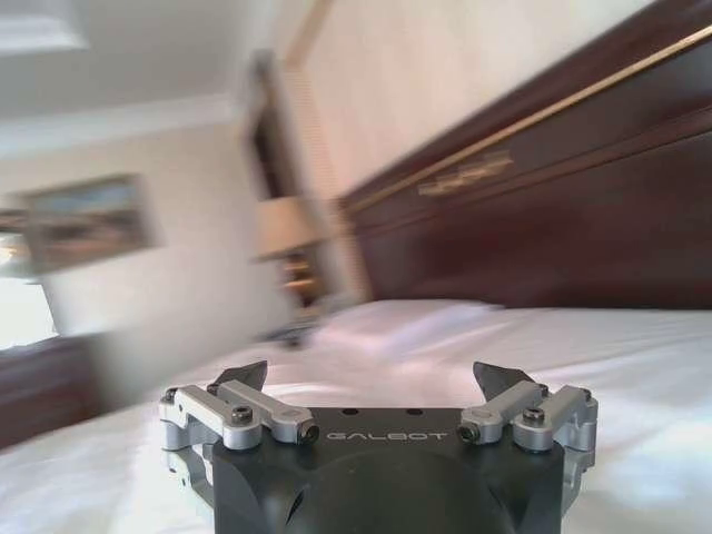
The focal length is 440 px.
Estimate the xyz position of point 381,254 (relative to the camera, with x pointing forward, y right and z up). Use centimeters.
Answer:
(184.6, 12.3, 6.6)

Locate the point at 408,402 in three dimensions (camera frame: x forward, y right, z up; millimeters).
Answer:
(866, 113, -263)

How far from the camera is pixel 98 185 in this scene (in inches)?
125.95

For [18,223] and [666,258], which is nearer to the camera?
[666,258]

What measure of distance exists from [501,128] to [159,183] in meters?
2.979

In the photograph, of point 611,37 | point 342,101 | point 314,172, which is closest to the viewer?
point 611,37

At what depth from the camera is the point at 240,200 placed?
11.736 feet

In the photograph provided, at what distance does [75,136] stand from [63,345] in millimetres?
1536

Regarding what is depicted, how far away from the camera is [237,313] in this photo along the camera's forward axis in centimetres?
351.9

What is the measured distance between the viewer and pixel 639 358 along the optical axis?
612mm

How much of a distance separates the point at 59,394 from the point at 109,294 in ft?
2.607

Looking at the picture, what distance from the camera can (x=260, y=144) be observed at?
3347 millimetres

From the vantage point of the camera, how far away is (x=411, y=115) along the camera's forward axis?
4.684 feet

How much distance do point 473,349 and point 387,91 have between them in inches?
40.33

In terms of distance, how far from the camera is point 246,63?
2.942 meters

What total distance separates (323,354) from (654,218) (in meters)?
1.081

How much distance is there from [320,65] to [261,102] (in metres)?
1.046

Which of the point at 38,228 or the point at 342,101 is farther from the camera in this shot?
the point at 38,228

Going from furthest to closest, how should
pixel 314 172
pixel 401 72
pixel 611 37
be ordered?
pixel 314 172
pixel 401 72
pixel 611 37

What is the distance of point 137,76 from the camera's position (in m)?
2.893

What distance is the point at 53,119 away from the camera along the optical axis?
10.160ft

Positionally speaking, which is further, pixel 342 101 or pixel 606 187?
pixel 342 101

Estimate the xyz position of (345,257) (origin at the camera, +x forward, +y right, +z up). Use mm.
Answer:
(2315, -34, 65)
